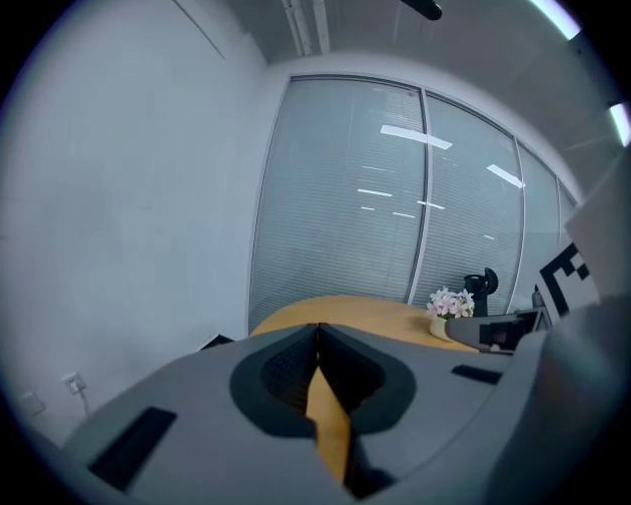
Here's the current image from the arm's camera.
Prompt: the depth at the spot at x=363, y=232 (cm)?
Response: 82.6 centimetres

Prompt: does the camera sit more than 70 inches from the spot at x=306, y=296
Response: no

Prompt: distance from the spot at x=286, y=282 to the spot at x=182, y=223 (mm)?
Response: 657 millimetres

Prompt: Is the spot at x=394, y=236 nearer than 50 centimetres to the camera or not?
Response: no

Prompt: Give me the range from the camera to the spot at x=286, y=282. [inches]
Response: 36.6 inches

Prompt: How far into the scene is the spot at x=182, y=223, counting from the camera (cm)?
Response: 57.6 centimetres

